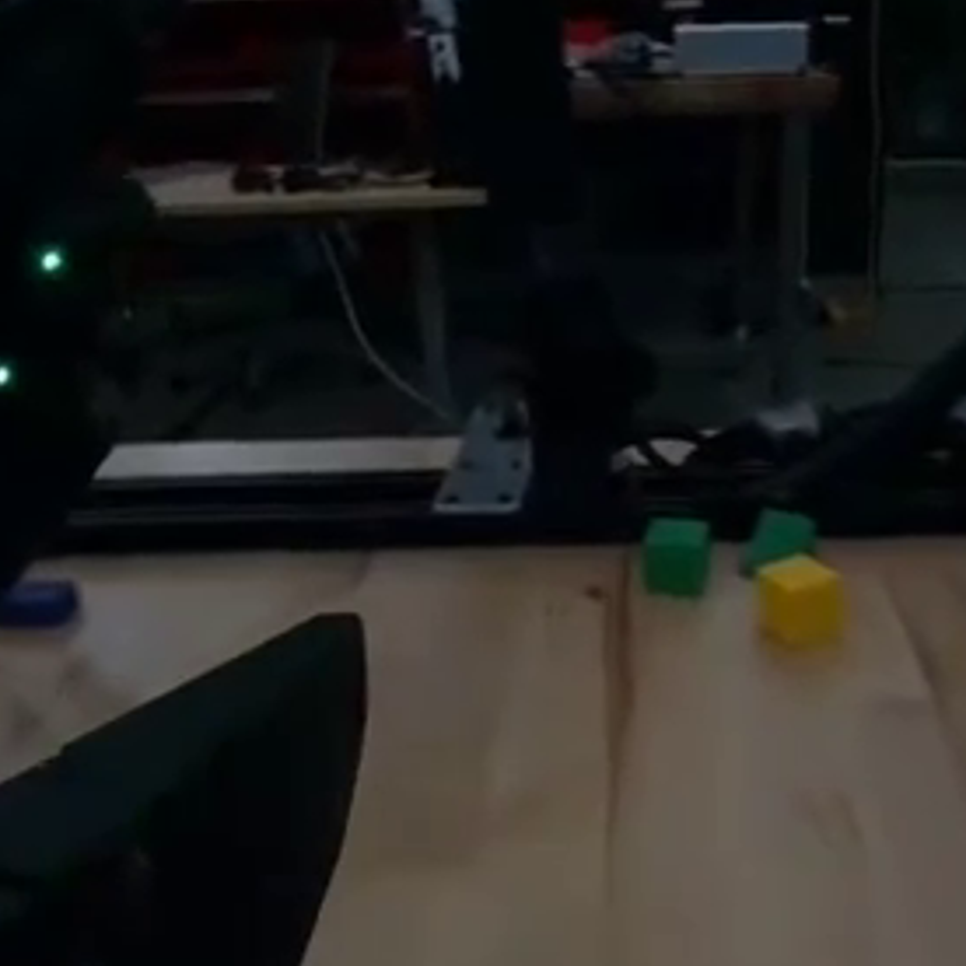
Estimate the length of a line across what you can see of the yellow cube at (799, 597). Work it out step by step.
Real span ≈ 4.2 cm
Edge pixels: (799, 558), (799, 645)
Apparent span = 645 − 558 = 87 px
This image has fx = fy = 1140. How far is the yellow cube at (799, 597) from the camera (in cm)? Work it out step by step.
Depth = focal length × real span / apparent span = 1140 × 4.2 / 87 = 55.0 cm
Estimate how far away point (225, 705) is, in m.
0.08
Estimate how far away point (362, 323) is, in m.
3.39
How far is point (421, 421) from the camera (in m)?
3.22
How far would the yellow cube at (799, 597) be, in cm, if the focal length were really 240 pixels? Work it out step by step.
Depth = focal length × real span / apparent span = 240 × 4.2 / 87 = 11.6 cm
